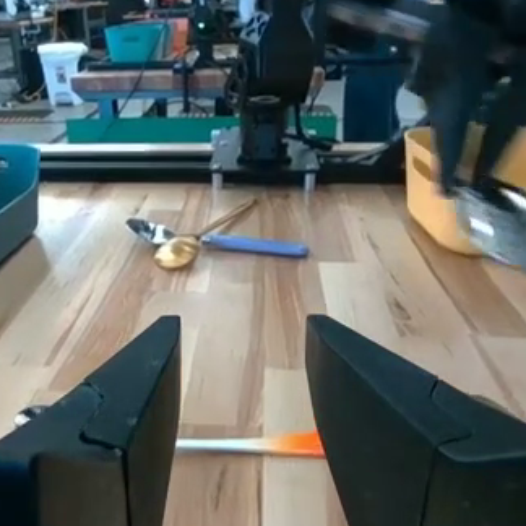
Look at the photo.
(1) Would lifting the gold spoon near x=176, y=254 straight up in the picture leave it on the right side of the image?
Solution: No
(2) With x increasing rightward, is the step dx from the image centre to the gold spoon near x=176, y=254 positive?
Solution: No
